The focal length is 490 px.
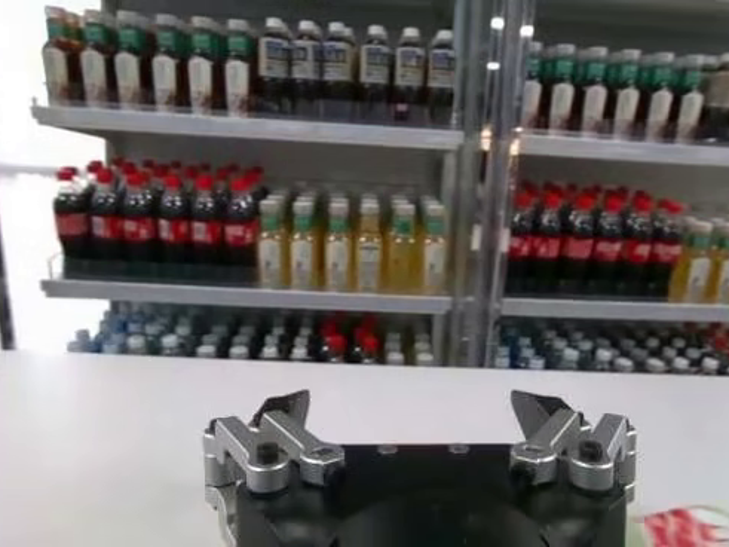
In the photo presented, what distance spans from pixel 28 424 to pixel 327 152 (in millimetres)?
1045

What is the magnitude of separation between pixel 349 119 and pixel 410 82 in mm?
153

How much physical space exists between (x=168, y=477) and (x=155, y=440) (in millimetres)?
55

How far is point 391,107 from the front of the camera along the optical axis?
41.66 inches

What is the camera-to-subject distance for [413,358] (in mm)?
1192

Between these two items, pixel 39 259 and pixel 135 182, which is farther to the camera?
pixel 39 259

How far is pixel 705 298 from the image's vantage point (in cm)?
112.3

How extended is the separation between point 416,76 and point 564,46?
0.34 m

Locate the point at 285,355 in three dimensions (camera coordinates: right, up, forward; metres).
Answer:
(-0.184, -0.194, 1.159)

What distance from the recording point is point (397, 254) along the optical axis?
1.10 m

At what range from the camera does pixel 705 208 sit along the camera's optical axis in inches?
51.03

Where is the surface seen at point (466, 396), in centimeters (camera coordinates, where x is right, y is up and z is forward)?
(11.0, -13.1, 51.6)

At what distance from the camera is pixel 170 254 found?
3.576ft

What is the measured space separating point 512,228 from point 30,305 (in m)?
1.71

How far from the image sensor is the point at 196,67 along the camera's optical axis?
102.1cm

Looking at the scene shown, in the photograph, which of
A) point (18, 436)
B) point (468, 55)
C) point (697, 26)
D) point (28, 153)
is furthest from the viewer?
point (28, 153)

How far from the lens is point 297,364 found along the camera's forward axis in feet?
1.87

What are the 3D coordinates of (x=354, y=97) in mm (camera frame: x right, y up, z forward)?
(-22, 381, 1063)

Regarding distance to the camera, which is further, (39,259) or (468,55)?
(39,259)

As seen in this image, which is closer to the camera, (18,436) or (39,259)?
(18,436)

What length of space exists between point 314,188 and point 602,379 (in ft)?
2.88

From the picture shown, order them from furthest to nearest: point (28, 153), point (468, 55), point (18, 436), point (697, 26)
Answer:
point (28, 153) > point (697, 26) > point (468, 55) > point (18, 436)

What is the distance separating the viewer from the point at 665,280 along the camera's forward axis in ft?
3.69
